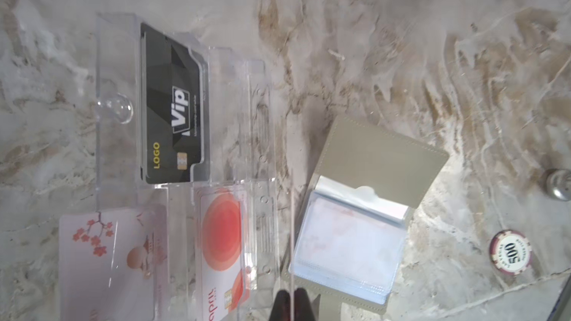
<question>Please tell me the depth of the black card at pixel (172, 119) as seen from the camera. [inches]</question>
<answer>6.7</answer>
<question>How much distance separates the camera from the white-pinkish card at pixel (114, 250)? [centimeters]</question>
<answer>14.9</answer>
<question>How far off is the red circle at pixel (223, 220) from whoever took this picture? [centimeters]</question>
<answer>19.3</answer>
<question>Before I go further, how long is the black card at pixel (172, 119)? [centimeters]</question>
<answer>9.1</answer>
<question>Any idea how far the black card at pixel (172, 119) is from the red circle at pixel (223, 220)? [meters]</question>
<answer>0.077</answer>
